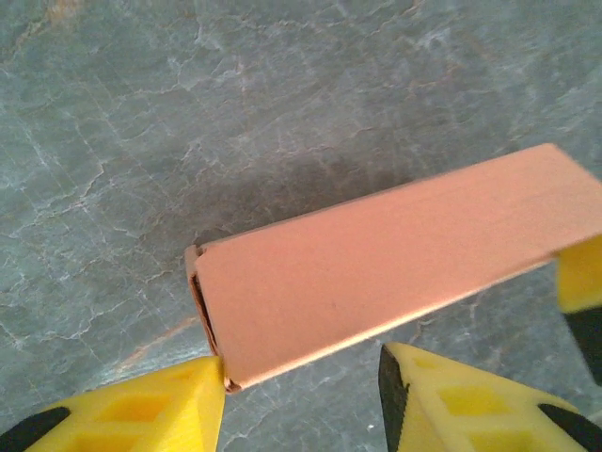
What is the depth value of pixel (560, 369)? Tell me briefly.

0.318 m from the camera.

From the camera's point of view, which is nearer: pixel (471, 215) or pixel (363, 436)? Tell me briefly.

Pixel (471, 215) is nearer the lens.

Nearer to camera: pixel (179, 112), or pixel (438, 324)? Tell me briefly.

The nearer one is pixel (179, 112).

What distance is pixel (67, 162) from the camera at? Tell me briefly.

0.182 m or so.

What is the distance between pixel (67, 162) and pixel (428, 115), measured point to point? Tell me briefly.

About 0.213 m.

